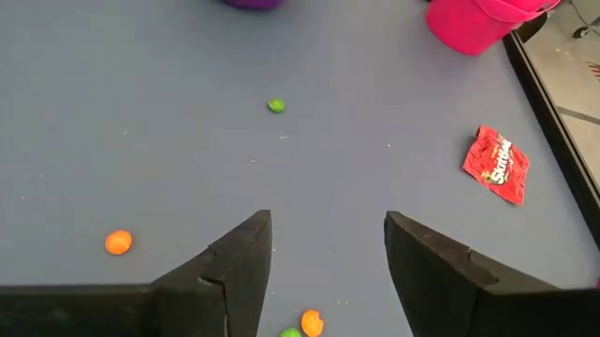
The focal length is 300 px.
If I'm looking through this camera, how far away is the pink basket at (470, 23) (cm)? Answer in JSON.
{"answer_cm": 40.8}

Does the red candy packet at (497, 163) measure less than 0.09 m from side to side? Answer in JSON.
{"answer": true}

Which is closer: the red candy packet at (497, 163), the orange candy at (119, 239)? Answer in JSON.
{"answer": "orange candy"}

